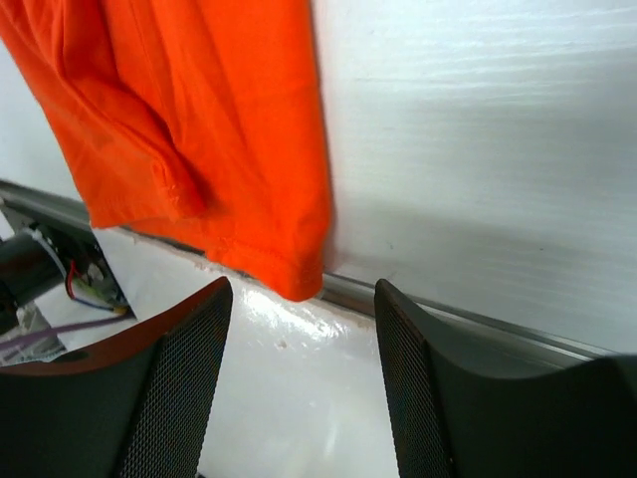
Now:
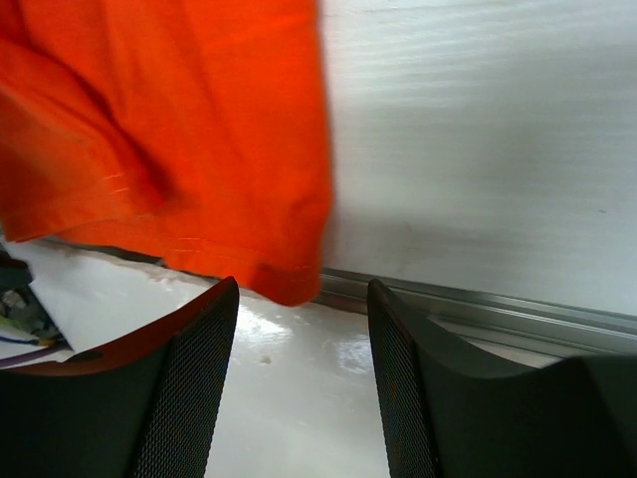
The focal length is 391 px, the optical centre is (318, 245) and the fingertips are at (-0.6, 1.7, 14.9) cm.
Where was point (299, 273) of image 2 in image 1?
[304, 275]
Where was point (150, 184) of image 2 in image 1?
[196, 195]
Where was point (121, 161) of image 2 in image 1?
[175, 177]
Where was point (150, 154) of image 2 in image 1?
[197, 172]
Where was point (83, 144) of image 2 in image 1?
[149, 161]
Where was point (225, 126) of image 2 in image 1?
[251, 156]
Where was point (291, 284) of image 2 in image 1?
[297, 283]
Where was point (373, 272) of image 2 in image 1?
[368, 279]
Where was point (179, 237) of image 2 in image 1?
[217, 237]
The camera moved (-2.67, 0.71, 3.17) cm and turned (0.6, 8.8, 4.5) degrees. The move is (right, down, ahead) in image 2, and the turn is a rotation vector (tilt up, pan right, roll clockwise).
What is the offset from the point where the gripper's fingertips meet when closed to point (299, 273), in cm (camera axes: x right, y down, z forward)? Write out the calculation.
In image 1: (304, 275)
Lens distortion: small
With the camera's turn undone = (304, 275) rotated by (-0.6, -8.8, -4.5) degrees = (246, 283)
Disparity in x = 246 - 299 = -53 px
Pixels from centre = 246 - 318 = -72 px
Depth = (focal length × move right - pixels from centre × move ahead) / disparity = (391 × (-2.67) - (-72) × 3.17) / (-53) = (-1043.97 - (-228.24)) / (-53) = -815.73 / (-53) = 15.4 cm
Right of the camera = (x - centre x) × depth / focal length = (299 - 318) × 15.4 / 391 = -0.7 cm
Down from the camera = (y - centre y) × depth / focal length = (273 - 245) × 15.4 / 391 = 1.1 cm
Offset = (right, down, depth) - fingertips = (-0.7, 1.1, 15.4) - (-0.6, 1.7, 14.9) = (-0.1, -0.6, 0.5) cm
Between the fingers? maybe
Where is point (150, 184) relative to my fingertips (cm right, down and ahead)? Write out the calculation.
In image 1: (196, 195)
Lens distortion: small
With the camera's turn undone = (196, 195) rotated by (-0.6, -8.8, -4.5) degrees = (123, 209)
Disparity in x = 123 - 150 = -27 px
Pixels from centre = 123 - 318 = -195 px
Depth = (focal length × move right - pixels from centre × move ahead) / disparity = (391 × (-2.67) - (-195) × 3.17) / (-27) = (-1043.97 - (-618.15)) / (-27) = -425.82 / (-27) = 15.8 cm
Right of the camera = (x - centre x) × depth / focal length = (150 - 318) × 15.8 / 391 = -6.8 cm
Down from the camera = (y - centre y) × depth / focal length = (184 - 245) × 15.8 / 391 = -2.5 cm
Offset = (right, down, depth) - fingertips = (-6.8, -2.5, 15.8) - (-0.6, 1.7, 14.9) = (-6.2, -4.2, 0.9) cm
Between the fingers? no
